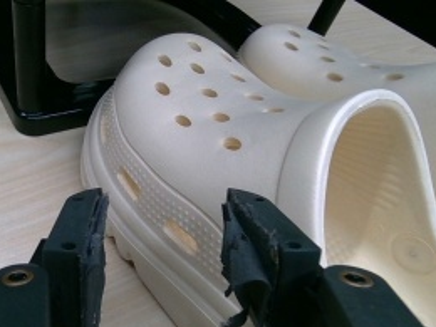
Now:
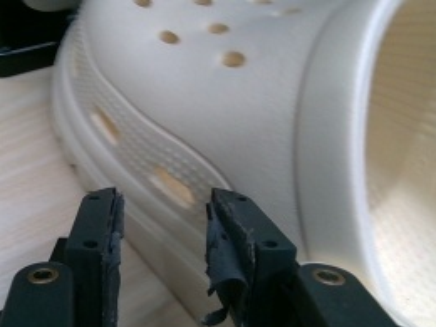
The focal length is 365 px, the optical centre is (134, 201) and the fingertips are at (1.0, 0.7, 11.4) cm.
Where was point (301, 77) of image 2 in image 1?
[281, 163]
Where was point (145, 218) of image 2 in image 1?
[156, 261]
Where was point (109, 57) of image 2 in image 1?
[133, 133]
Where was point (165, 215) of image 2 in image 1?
[174, 259]
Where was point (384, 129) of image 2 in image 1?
[351, 200]
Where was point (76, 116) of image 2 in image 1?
[103, 174]
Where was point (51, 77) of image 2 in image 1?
[81, 140]
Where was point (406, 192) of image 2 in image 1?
[368, 251]
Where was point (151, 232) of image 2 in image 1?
[162, 273]
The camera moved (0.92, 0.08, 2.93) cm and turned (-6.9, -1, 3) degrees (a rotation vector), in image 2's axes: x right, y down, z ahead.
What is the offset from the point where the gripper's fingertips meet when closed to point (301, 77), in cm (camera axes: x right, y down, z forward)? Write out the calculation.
Match in image 1: (281, 163)
Lens distortion: small
Without the rotation = (281, 163) rotated by (6.9, 1, -3) degrees = (288, 109)
Shift in y = 109 − 77 = 32 px
Pixels from centre = 109 − 201 = -92 px
Depth = (focal length × move down − pixels from centre × move ahead) ÷ shift = (365 × 0.08 − (-92) × 2.93) ÷ 32 = (29.2 − (-269.56)) ÷ 32 = 298.76 ÷ 32 = 9.3 cm
Right of the camera = (x − centre x) × depth ÷ focal length = (301 − 134) × 9.3 ÷ 365 = 4.3 cm
Down from the camera = (y − centre y) × depth ÷ focal length = (77 − 201) × 9.3 ÷ 365 = -3.2 cm
Offset = (right, down, depth) − fingertips = (4.3, -3.2, 9.3) − (1.0, 0.7, 11.4) = (3.3, -3.9, -2.1) cm
Is that point where the fingertips would close? no
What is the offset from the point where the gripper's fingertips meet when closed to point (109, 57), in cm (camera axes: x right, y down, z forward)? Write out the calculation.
Match in image 1: (133, 133)
Lens distortion: small
Without the rotation = (133, 133) rotated by (6.9, 1, -3) degrees = (135, 86)
Shift in y = 86 − 57 = 29 px
Pixels from centre = 86 − 201 = -115 px
Depth = (focal length × move down − pixels from centre × move ahead) ÷ shift = (365 × 0.08 − (-115) × 2.93) ÷ 29 = (29.2 − (-336.95)) ÷ 29 = 366.15 ÷ 29 = 12.6 cm
Right of the camera = (x − centre x) × depth ÷ focal length = (109 − 134) × 12.6 ÷ 365 = -0.9 cm
Down from the camera = (y − centre y) × depth ÷ focal length = (57 − 201) × 12.6 ÷ 365 = -5.0 cm
Offset = (right, down, depth) − fingertips = (-0.9, -5.0, 12.6) − (1.0, 0.7, 11.4) = (-1.9, -5.7, 1.2) cm
Is that point where the fingertips would close? no
